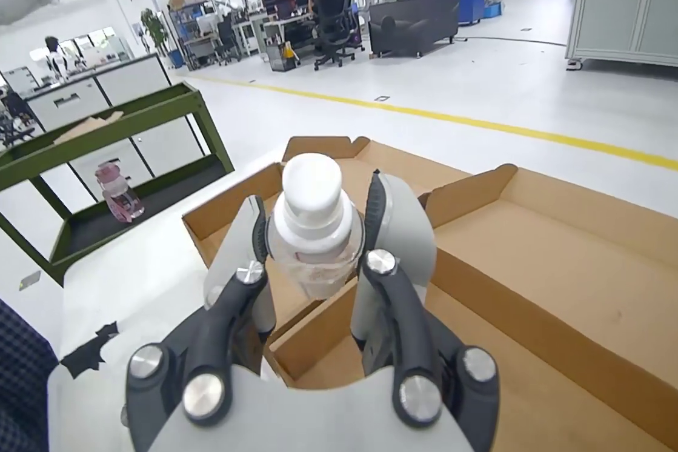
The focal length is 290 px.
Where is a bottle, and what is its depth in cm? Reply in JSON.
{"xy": [123, 202], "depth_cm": 104.2}
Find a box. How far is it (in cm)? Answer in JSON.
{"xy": [357, 157], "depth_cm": 68.5}
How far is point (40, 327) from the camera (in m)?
1.271
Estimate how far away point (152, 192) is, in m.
1.194
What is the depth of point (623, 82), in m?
1.841
